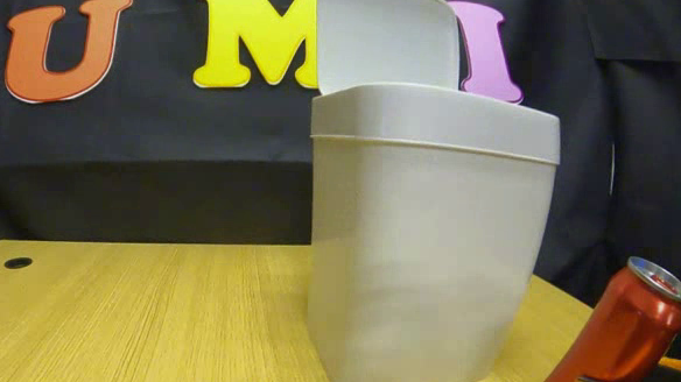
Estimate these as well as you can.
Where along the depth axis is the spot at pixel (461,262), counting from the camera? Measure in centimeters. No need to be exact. Roughly 25 cm from the viewpoint.
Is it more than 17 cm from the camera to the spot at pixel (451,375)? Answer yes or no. yes
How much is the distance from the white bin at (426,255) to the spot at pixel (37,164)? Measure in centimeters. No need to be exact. ~70 cm
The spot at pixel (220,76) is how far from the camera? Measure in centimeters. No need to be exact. The camera is 62 cm from the spot at pixel (220,76).
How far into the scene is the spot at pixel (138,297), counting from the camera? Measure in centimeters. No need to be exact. Maybe 42 cm.
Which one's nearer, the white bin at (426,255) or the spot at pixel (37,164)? Should be the white bin at (426,255).
